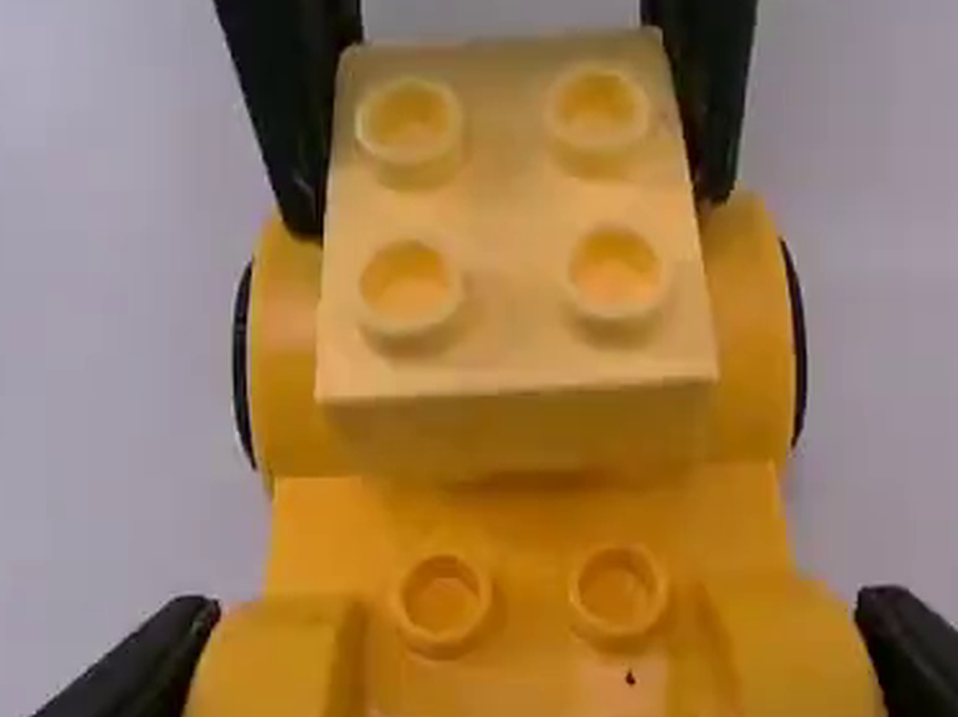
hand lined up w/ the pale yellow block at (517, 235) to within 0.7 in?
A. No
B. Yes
A.
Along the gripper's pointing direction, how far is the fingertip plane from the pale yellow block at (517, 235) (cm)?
1.1 cm.
